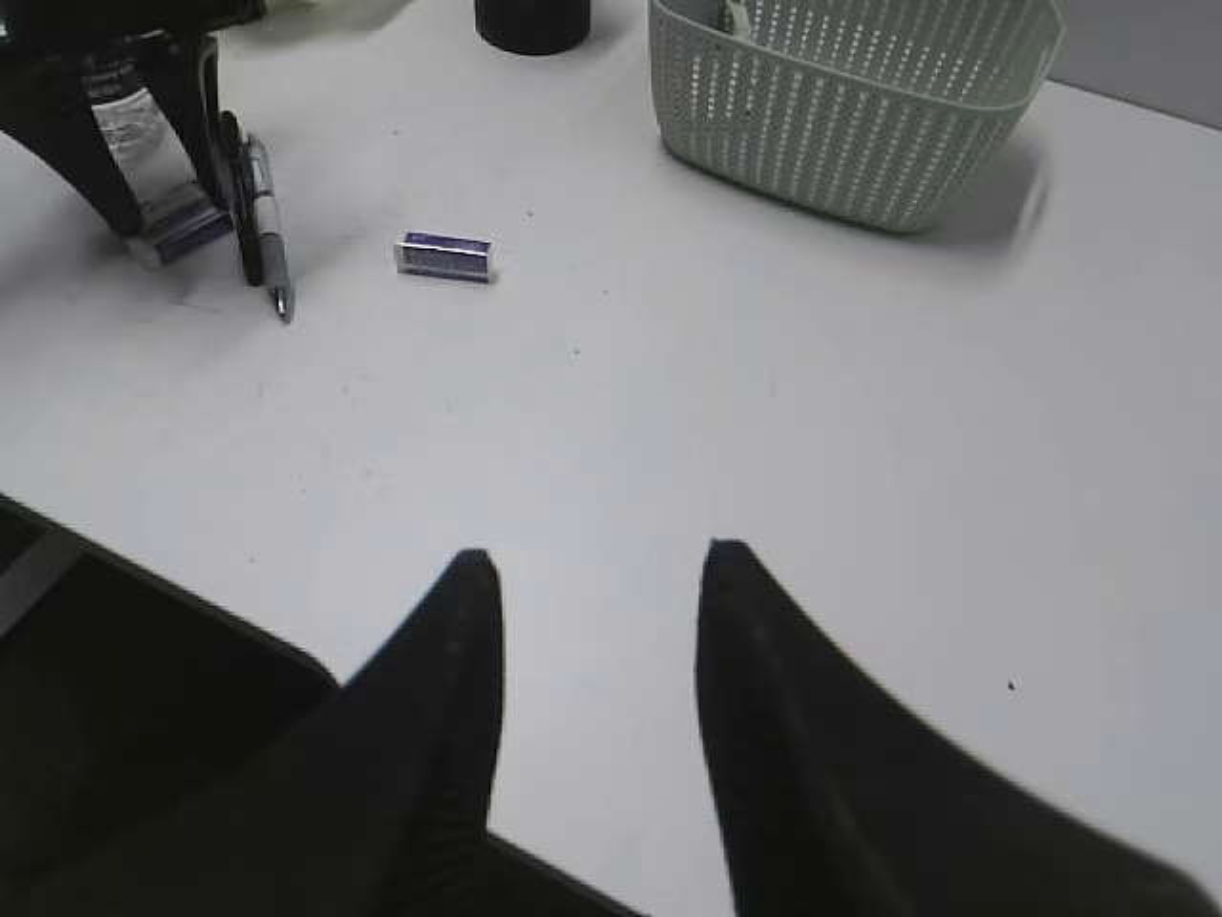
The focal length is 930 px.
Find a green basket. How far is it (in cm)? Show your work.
Pixel: (860, 96)
Opposite edges: (657, 117), (1022, 117)
Size in the image = 1022 - 657 = 365 px
True size: about 18.5 cm
Depth = focal length * true size / size in the image = 930 * 18.5 / 365 = 47.1 cm
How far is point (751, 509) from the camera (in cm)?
39.2
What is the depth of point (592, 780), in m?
0.321
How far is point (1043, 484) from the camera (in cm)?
40.9
